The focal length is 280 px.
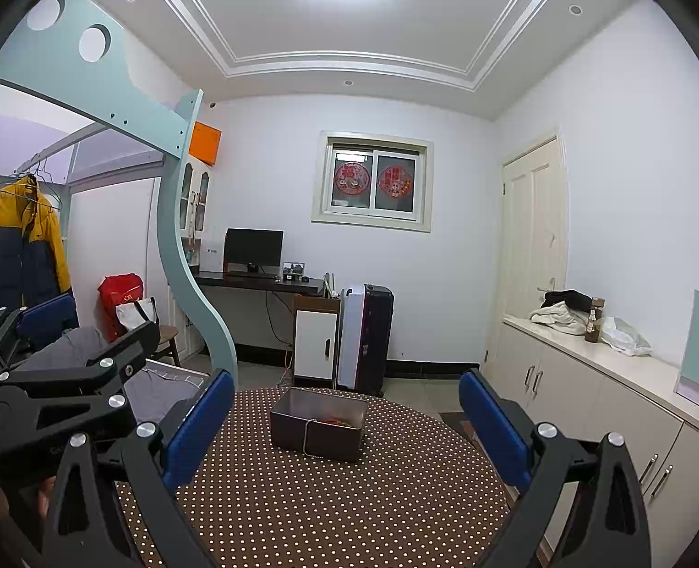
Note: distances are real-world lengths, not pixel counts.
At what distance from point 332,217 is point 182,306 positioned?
5.305 feet

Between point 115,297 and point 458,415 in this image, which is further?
point 458,415

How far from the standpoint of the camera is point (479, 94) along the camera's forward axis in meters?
1.847

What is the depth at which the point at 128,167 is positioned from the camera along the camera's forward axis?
0.821 meters

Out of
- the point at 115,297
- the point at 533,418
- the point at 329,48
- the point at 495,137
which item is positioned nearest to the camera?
the point at 533,418

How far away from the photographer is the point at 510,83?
1557mm

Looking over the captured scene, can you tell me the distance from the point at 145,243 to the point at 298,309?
4.357 ft

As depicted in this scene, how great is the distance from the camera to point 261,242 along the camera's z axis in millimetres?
2219

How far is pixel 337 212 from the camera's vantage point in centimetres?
239.2

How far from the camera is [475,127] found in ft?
7.202

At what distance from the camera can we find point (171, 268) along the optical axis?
0.877 m

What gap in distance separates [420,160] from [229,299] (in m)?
2.104

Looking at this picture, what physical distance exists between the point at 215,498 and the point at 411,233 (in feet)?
7.477

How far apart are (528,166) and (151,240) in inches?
115.25

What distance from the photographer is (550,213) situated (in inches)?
57.90

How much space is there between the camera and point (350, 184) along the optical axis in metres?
2.379

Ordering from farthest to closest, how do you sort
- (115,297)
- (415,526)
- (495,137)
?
1. (495,137)
2. (115,297)
3. (415,526)

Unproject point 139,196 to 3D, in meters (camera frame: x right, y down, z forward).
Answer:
(-1.530, -0.652, 1.590)

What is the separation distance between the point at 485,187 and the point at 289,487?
8.537 ft

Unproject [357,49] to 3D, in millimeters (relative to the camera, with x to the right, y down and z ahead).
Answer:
(66, -1834, 1657)

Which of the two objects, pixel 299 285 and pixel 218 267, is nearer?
pixel 299 285

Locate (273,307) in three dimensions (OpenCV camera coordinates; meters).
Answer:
(-0.648, 0.202, 2.367)

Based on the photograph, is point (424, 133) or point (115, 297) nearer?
point (115, 297)
